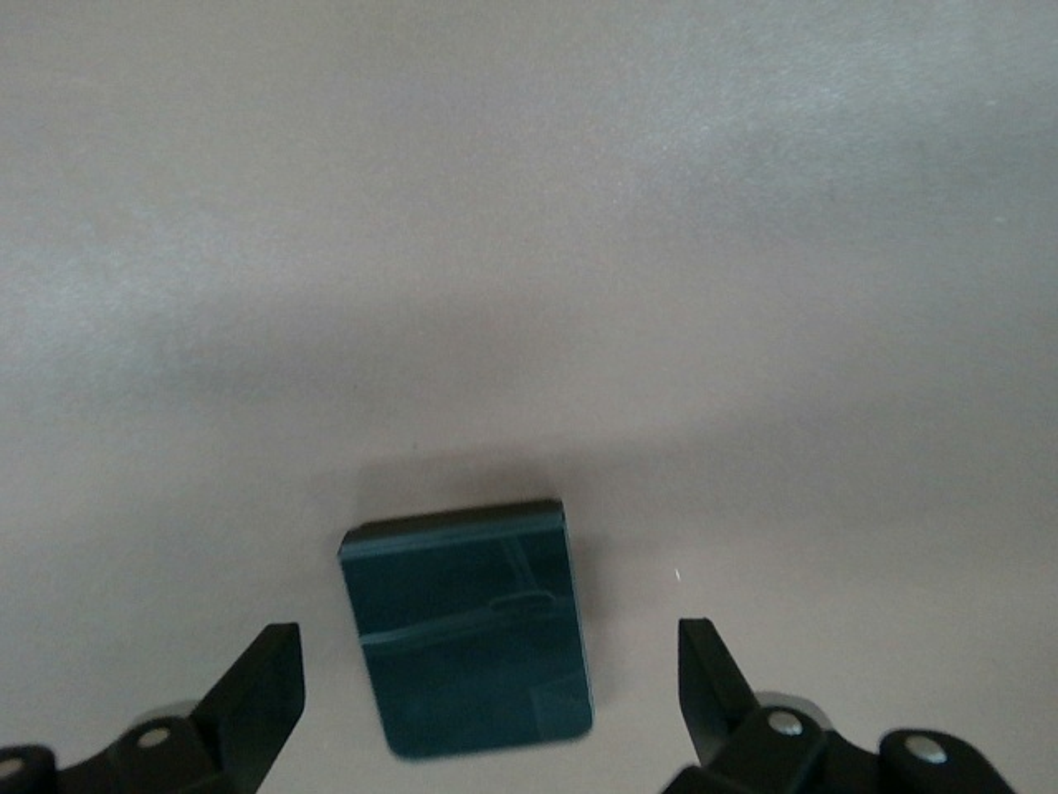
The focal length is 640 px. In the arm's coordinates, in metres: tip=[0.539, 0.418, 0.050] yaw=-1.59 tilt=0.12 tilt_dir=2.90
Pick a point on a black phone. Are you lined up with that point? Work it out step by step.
Black phone: pixel (467, 629)
Spot straight below the gripper: (499, 570)
Offset right in the image ≈ -0.011 m
Offset up in the image ≈ -0.020 m
Image right, in the arm's axes = (cos(yaw), sin(yaw)) = (cos(-1.59), sin(-1.59)) = (-0.019, -1.000)
Image up, in the arm's axes = (-sin(yaw), cos(yaw)) = (1.000, -0.019)
Move = offset right · image right + offset up · image up = -0.011 · (-0.019, -1.000) + (-0.020) · (1.000, -0.019) = (-0.020, 0.011) m
Target = tip + move = (0.539, 0.418) + (-0.020, 0.011) = (0.519, 0.429) m
Length of the move = √((-0.020)² + 0.011²) = 0.023 m
Lined up (within 0.02 m)? 0.023 ≥ 0.02, so no
